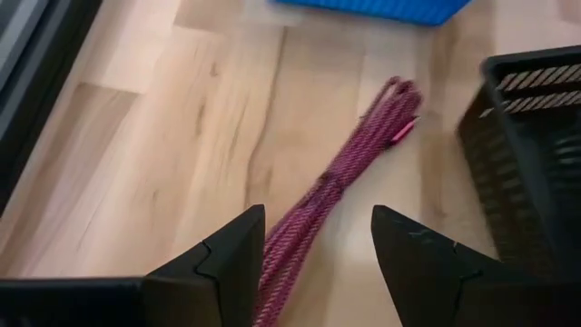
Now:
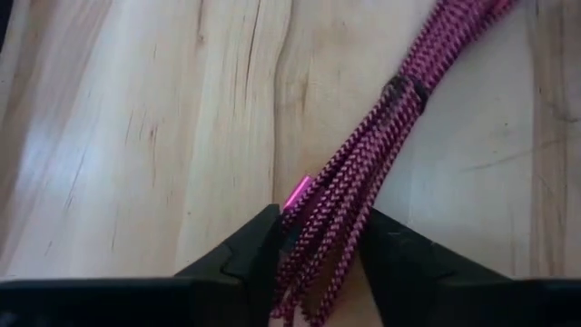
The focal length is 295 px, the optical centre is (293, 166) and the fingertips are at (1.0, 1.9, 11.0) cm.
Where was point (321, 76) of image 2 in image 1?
[282, 167]
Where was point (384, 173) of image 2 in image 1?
[308, 238]
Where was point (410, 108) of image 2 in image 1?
[332, 195]
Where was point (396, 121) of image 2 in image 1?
[321, 202]
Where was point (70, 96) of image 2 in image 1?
[94, 162]
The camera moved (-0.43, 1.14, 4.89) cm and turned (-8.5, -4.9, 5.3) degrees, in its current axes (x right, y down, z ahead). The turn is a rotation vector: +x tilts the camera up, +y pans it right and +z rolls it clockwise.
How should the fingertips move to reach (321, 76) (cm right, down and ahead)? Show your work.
Same point in image 1: (282, 167)
Lens distortion: small
Without the rotation = (282, 167) rotated by (8.5, 4.9, -5.3) degrees = (305, 123)
Parallax in y = 123 - 76 = 47 px
Pixels from centre = 123 - 166 = -43 px
Depth = (focal length × move down - pixels from centre × move ahead) / parallax = (295 × 1.14 - (-43) × 4.89) / 47 = (336.3 - (-210.27)) / 47 = 546.57 / 47 = 11.6 cm
Right of the camera = (x - centre x) × depth / focal length = (321 - 293) × 11.6 / 295 = 1.1 cm
Down from the camera = (y - centre y) × depth / focal length = (76 - 166) × 11.6 / 295 = -3.5 cm
Offset = (right, down, depth) - fingertips = (1.1, -3.5, 11.6) - (1.0, 1.9, 11.0) = (0.1, -5.4, 0.6) cm
Would closing now pinch that exact spot? no
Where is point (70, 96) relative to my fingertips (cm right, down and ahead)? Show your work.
Same point in image 1: (94, 162)
Lens distortion: small
Without the rotation = (94, 162) rotated by (8.5, 4.9, -5.3) degrees = (126, 136)
Parallax in x = 126 - 70 = 56 px
Pixels from centre = 126 - 293 = -167 px
Depth = (focal length × move right - pixels from centre × move ahead) / parallax = (295 × (-0.43) - (-167) × 4.89) / 56 = (-126.85 - (-816.63)) / 56 = 689.78 / 56 = 12.3 cm
Right of the camera = (x - centre x) × depth / focal length = (70 - 293) × 12.3 / 295 = -9.3 cm
Down from the camera = (y - centre y) × depth / focal length = (96 - 166) × 12.3 / 295 = -2.9 cm
Offset = (right, down, depth) - fingertips = (-9.3, -2.9, 12.3) - (1.0, 1.9, 11.0) = (-10.3, -4.8, 1.3) cm
Would closing now pinch that exact spot? no
